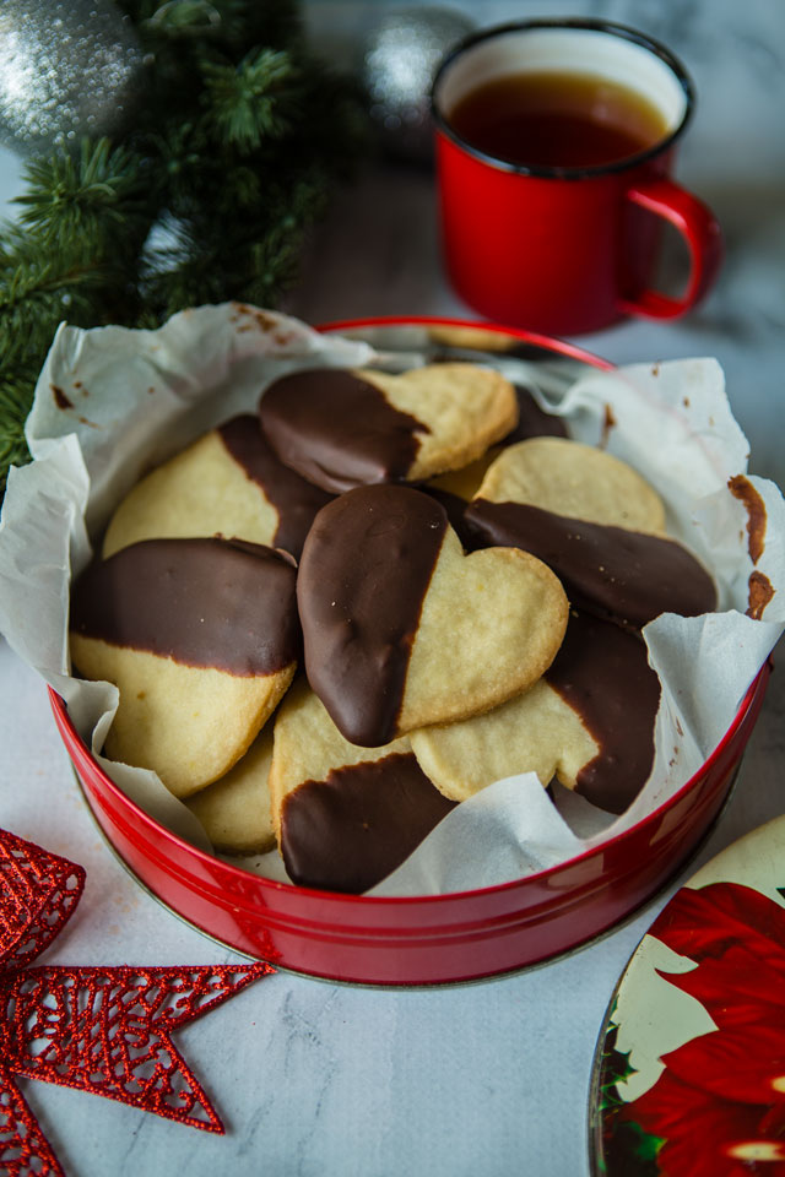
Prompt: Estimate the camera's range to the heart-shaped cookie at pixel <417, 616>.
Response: 0.408 m

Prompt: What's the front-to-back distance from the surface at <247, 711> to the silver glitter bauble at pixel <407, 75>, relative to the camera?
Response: 0.163 m

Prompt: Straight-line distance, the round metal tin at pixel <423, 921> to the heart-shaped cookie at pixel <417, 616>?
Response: 0.075 m

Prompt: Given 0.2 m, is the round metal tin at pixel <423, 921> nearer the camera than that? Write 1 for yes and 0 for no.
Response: 0

